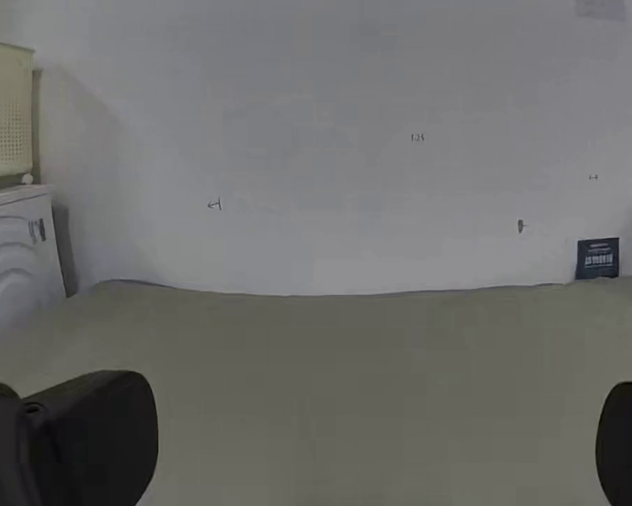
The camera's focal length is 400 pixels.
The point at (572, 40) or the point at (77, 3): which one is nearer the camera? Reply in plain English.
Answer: Between the point at (572, 40) and the point at (77, 3), the one more in the foreground is the point at (572, 40).
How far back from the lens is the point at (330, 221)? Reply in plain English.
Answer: From where the picture was taken, the point at (330, 221) is about 121.8 centimeters away.
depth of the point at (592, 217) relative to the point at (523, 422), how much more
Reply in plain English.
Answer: From the viewpoint, the point at (592, 217) is farther than the point at (523, 422) by approximately 56.5 centimeters.
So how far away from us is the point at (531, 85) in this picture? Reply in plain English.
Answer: The point at (531, 85) lies at roughly 103.4 centimeters from the camera.
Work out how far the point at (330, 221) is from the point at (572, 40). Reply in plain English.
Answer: From the point at (330, 221) to the point at (572, 40) it is 99.6 centimeters.
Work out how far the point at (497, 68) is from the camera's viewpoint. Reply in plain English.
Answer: The z-distance from the camera to the point at (497, 68) is 103.5 centimeters.
